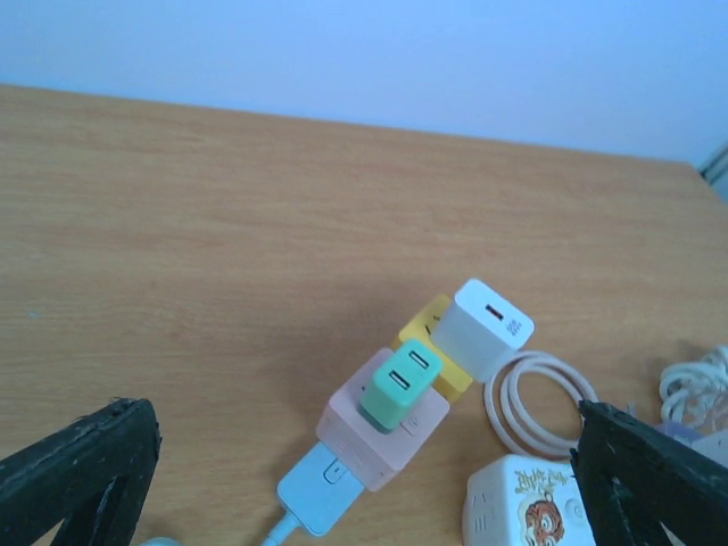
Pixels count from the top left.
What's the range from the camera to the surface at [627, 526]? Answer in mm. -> 78 mm.
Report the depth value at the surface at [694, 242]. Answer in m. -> 0.615 m.
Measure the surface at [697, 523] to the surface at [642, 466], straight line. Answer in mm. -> 11 mm.
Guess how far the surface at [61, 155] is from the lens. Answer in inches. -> 18.0 in.
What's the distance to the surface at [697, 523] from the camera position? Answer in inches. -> 2.4 in.
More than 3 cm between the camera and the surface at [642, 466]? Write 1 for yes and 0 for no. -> 1
